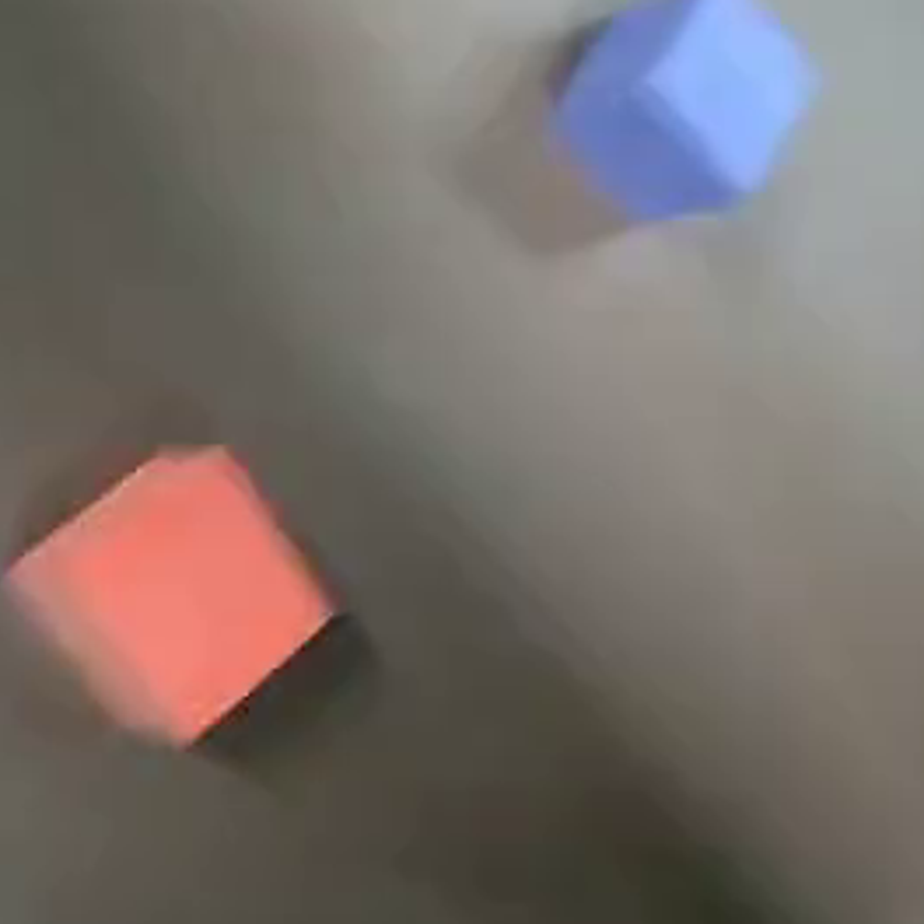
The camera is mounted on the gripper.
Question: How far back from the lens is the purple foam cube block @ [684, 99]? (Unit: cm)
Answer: 46.9 centimetres

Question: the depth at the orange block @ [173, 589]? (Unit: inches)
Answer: 15.1 inches

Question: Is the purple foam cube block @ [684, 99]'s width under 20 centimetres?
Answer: yes

